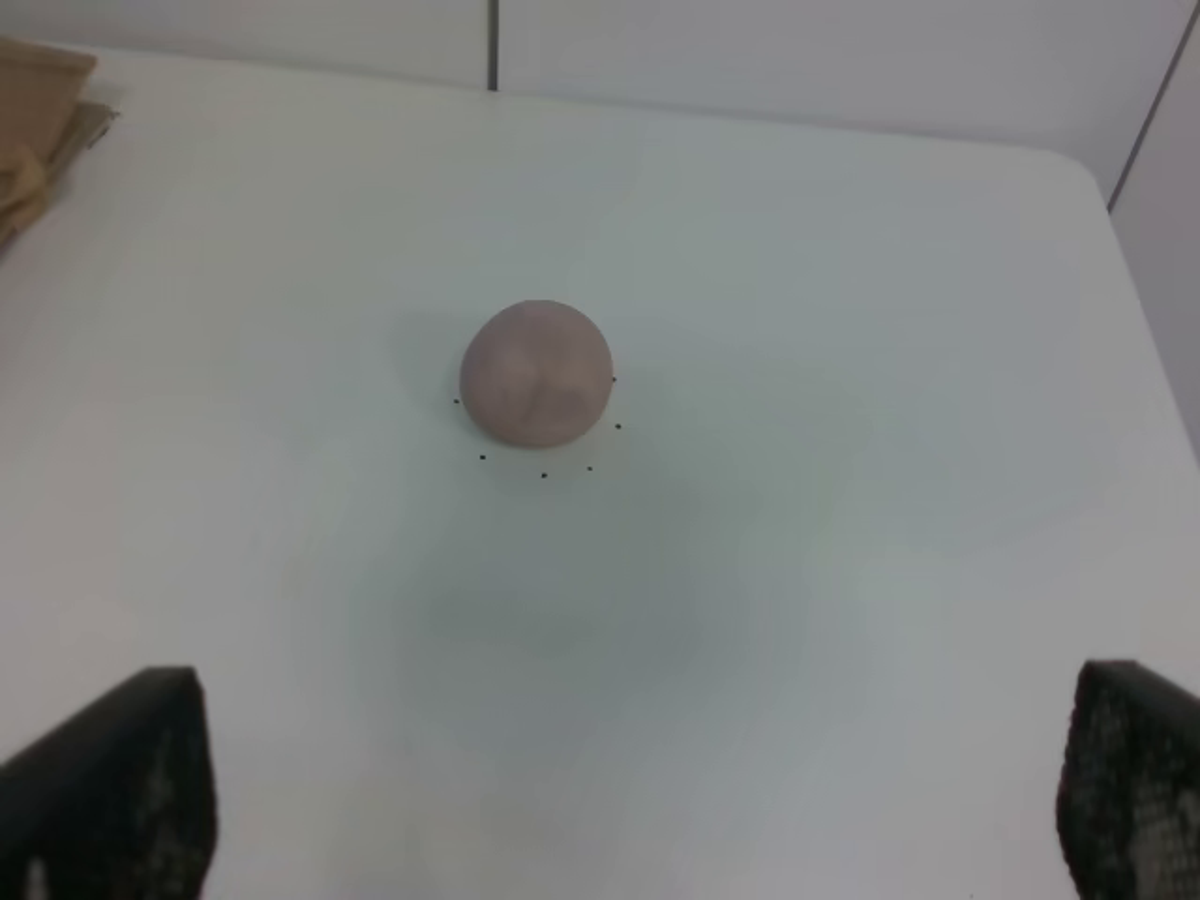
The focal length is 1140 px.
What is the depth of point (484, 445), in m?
0.499
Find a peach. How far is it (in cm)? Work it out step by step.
Pixel: (537, 374)
Edge pixels: (483, 430), (591, 322)
Span in the image = sqrt((591 - 483)^2 + (430 - 322)^2) = 153 px
Physical span ≈ 6.7 cm
Depth = focal length * physical span / span in the image = 1140 * 6.7 / 153 = 49.9 cm
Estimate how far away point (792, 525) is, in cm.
48.0
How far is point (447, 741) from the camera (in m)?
0.406
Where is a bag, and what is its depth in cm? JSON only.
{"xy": [40, 111], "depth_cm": 57.7}
